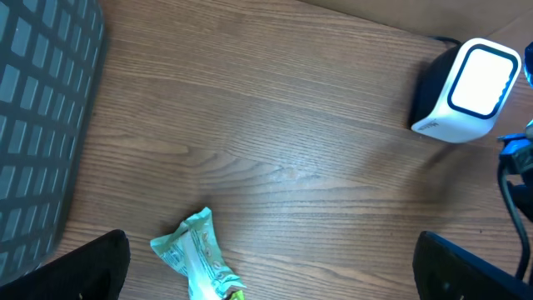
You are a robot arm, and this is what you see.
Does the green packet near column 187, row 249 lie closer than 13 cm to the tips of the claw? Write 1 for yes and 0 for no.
0

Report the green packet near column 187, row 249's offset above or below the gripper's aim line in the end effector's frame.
down: 16.8 cm

